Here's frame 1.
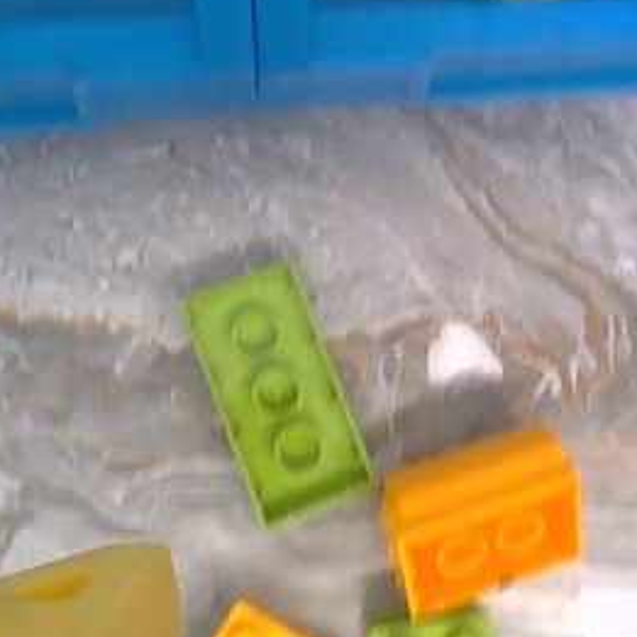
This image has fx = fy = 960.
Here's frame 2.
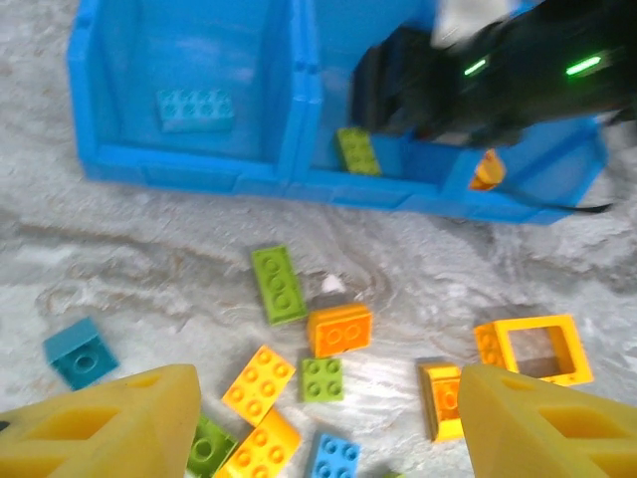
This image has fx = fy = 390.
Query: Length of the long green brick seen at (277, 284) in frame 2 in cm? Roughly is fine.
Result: about 6 centimeters
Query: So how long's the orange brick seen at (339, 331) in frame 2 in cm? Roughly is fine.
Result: about 5 centimeters
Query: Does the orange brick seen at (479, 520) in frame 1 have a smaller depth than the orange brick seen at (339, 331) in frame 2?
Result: yes
